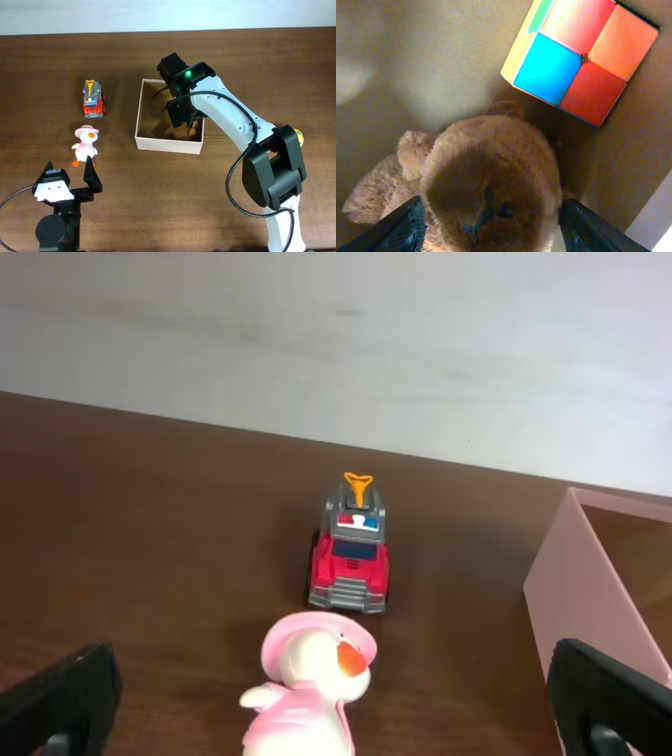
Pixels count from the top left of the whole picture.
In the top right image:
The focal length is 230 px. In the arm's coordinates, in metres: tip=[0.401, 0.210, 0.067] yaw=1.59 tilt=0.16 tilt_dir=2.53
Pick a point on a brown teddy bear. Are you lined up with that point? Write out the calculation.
Brown teddy bear: pixel (483, 175)
Spot straight below the gripper: (495, 208)
Error right in the image ≈ -0.005 m
Error up in the image ≈ 0.021 m
Image right, in the arm's axes = (cos(yaw), sin(yaw)) = (cos(1.59), sin(1.59)) = (-0.019, 1.000)
Image up, in the arm's axes = (-sin(yaw), cos(yaw)) = (-1.000, -0.019)
Move = error right * image right + error up * image up = -0.005 * (-0.019, 1.000) + 0.021 * (-1.000, -0.019) = (-0.021, -0.005) m
Target = tip + move = (0.401, 0.210) + (-0.021, -0.005) = (0.380, 0.205) m
Length of the move = sqrt((-0.021)^2 + (-0.005)^2) = 0.022 m
Lined up (within 0.02 m)? 0.022 >= 0.02, so no
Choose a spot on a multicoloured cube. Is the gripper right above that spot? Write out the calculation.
Multicoloured cube: pixel (582, 59)
Spot straight below the gripper: (495, 208)
Error right in the image ≈ 0.040 m
Error up in the image ≈ 0.060 m
Image right, in the arm's axes = (cos(yaw), sin(yaw)) = (cos(1.59), sin(1.59)) = (-0.019, 1.000)
Image up, in the arm's axes = (-sin(yaw), cos(yaw)) = (-1.000, -0.019)
Move = error right * image right + error up * image up = 0.040 * (-0.019, 1.000) + 0.060 * (-1.000, -0.019) = (-0.061, 0.039) m
Target = tip + move = (0.401, 0.210) + (-0.061, 0.039) = (0.340, 0.249) m
Length of the move = sqrt((-0.061)^2 + 0.039^2) = 0.072 m
Lined up (within 0.02 m)? 0.072 >= 0.02, so no
